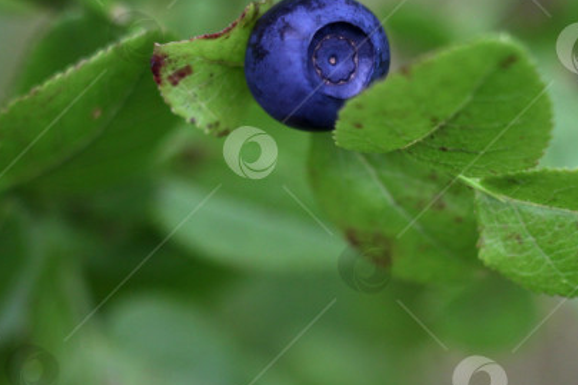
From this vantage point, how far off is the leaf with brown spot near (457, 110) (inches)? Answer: 3.3 in from the camera.
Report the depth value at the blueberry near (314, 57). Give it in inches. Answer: 3.4 in, roughly.
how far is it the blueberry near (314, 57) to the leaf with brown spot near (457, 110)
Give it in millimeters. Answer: 9 mm or so.
